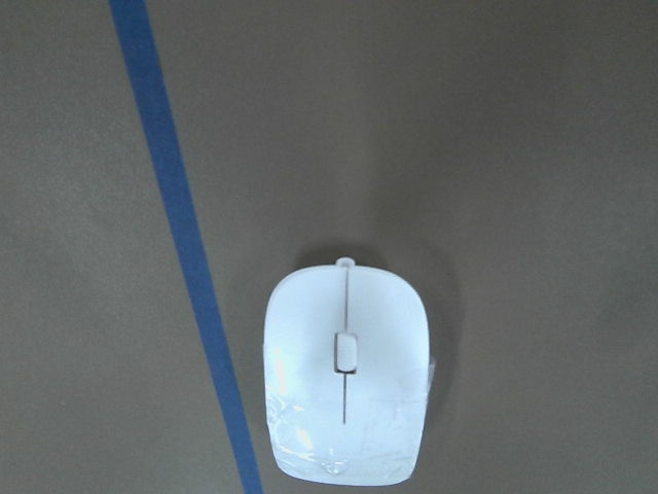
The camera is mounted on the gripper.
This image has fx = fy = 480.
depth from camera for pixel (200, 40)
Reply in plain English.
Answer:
About 13.0 cm.
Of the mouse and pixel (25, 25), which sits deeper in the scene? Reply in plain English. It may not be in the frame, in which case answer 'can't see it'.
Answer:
Farther: the mouse
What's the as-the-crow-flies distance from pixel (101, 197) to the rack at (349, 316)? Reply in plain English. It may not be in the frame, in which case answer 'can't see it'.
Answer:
can't see it
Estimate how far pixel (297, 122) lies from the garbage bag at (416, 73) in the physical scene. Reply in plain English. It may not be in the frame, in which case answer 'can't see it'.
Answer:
can't see it
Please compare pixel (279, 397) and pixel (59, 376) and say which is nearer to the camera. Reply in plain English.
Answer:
Should be pixel (279, 397).
